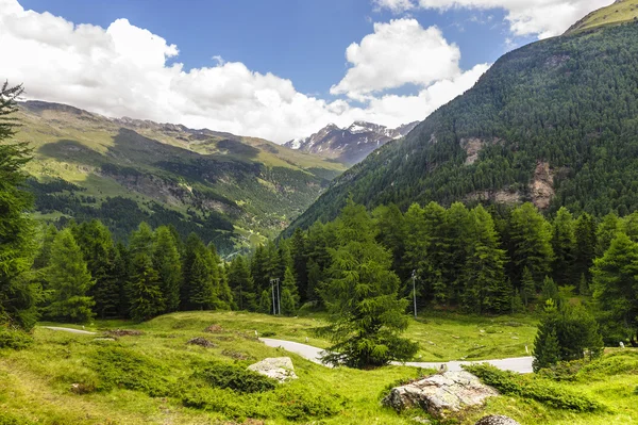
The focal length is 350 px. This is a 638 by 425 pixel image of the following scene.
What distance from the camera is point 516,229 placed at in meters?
70.5

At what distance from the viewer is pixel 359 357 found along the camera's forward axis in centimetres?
2805

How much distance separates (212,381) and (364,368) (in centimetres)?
1388

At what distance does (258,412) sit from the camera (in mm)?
14500

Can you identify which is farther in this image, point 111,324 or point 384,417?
point 111,324

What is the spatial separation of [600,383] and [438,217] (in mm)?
53801

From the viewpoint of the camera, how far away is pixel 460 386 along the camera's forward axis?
14406mm

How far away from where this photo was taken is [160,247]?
75.2 metres

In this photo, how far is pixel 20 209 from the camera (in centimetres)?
2523

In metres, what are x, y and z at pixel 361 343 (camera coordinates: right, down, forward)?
(3.23, 10.07, 26.80)

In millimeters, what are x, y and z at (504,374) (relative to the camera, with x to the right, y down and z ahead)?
(8443, 7354, 15836)

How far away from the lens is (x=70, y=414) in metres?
12.5

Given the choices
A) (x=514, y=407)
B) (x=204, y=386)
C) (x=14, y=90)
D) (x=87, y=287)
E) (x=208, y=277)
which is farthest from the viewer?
(x=208, y=277)

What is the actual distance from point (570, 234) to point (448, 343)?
144ft

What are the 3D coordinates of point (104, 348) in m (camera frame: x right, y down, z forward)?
(-12.17, 7.73, 19.77)

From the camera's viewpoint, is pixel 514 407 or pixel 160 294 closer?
pixel 514 407

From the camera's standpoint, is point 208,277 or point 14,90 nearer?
point 14,90

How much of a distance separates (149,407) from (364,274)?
59.1 feet

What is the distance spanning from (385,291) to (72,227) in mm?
73860

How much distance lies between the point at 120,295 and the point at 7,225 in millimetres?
54292

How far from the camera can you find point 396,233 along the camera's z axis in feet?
247

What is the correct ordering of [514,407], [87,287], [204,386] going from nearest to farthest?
[514,407] < [204,386] < [87,287]

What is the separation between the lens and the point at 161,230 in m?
76.7
